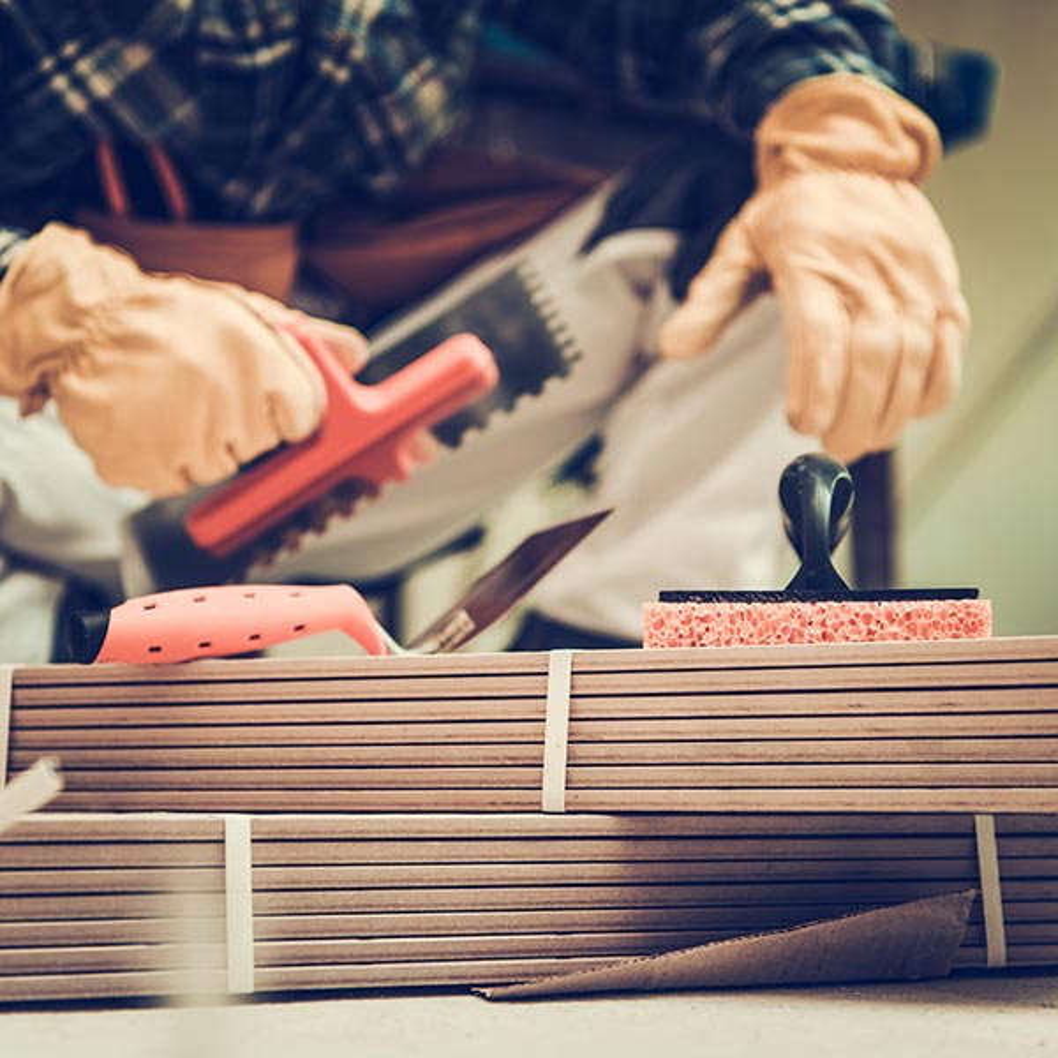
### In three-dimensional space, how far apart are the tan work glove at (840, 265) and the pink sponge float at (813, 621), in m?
0.361

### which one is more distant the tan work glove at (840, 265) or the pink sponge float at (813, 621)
tan work glove

